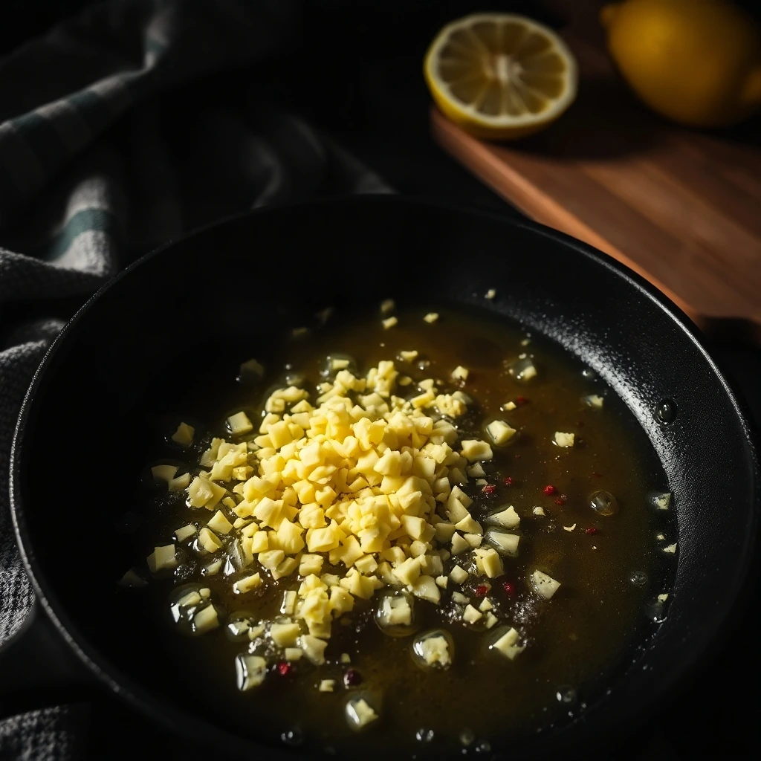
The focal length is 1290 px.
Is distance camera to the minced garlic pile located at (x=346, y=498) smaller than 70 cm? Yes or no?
yes
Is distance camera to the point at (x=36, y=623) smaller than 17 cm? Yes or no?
no
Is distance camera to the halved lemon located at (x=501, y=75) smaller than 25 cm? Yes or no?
no
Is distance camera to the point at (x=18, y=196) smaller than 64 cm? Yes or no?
yes
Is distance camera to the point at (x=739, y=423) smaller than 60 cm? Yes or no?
yes
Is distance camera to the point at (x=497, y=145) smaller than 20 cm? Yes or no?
no
